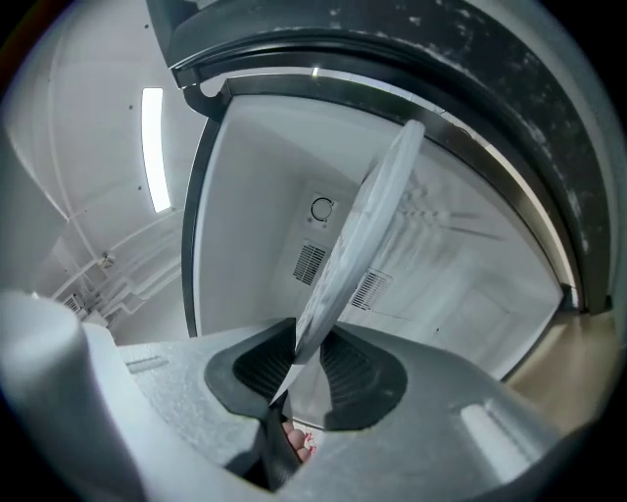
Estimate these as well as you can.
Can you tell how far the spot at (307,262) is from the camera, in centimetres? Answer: ~32.2 cm
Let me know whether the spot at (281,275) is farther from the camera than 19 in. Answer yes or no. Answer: no
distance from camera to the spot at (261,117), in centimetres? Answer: ~8.6 cm
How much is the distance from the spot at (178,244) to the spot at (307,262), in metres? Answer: ~2.747 m
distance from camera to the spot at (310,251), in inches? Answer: ~12.4 in
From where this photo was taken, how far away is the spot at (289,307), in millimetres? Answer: ~360 mm
